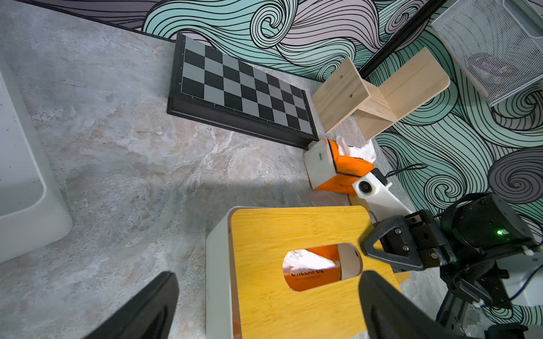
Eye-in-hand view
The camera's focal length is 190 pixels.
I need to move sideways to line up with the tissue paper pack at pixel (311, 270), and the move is five centimetres right.
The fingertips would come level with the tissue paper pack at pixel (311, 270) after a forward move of nine centimetres.
